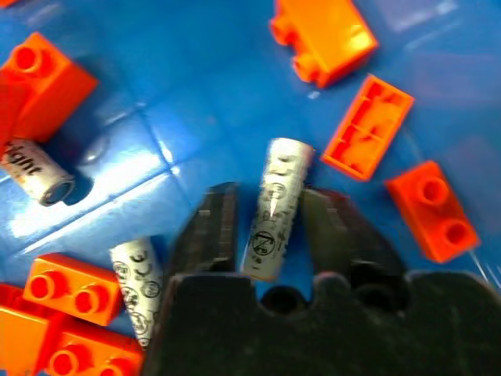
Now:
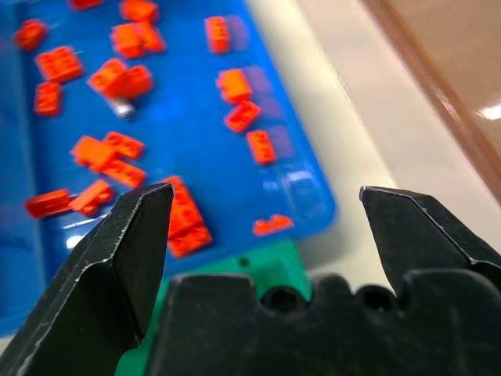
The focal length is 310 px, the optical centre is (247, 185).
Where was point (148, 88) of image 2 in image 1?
[89, 82]
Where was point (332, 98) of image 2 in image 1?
out of view
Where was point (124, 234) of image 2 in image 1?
on the gripper
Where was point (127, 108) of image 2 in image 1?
[49, 166]
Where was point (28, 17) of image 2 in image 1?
out of view
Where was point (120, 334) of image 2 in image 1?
on the gripper
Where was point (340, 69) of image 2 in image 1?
out of view
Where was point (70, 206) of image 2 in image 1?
out of view
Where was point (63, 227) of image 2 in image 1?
out of view
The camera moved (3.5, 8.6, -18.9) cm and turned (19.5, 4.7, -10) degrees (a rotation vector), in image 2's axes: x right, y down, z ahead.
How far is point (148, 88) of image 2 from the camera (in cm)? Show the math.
Same point in image 1: (89, 82)
Lens distortion: small
Without the rotation = (89, 82) rotated by (-19.5, -4.7, 10) degrees = (79, 162)
Disparity in y = 162 − 88 = 74 px
Pixels from centre = 162 − 185 = -23 px
Depth = (focal length × move down − pixels from centre × move ahead) / disparity = (310 × 8.6 − (-23) × (-18.9)) / 74 = (2666 − 434.7) / 74 = 2231.3 / 74 = 30.2 cm
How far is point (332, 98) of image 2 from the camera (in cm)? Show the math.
Same point in image 1: out of view, so can't triangulate
Estimated depth ≈ 33.3 cm
